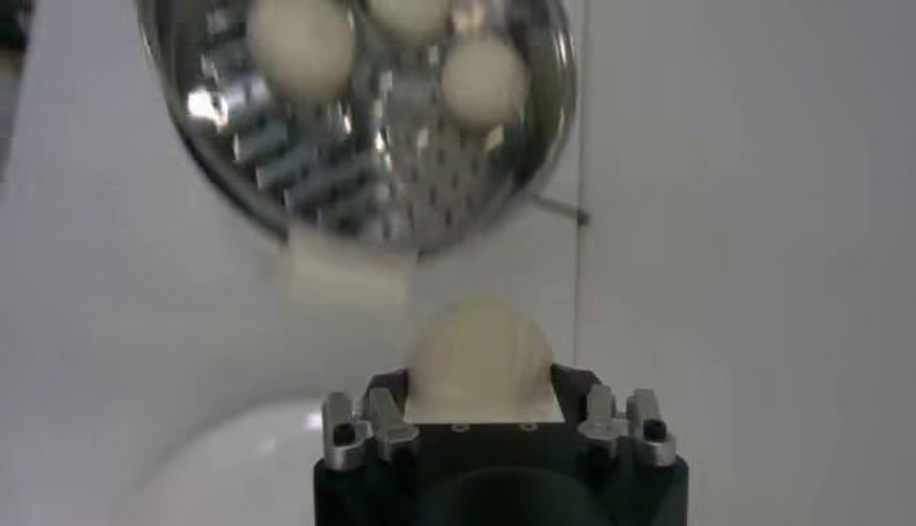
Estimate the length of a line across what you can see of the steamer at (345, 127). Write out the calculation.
True span ≈ 26.9 cm
Endpoints: (176, 127), (570, 127)
Span in pixels = 570 − 176 = 394 px
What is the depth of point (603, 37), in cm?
63.8
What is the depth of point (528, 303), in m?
0.583
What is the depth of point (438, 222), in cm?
39.0
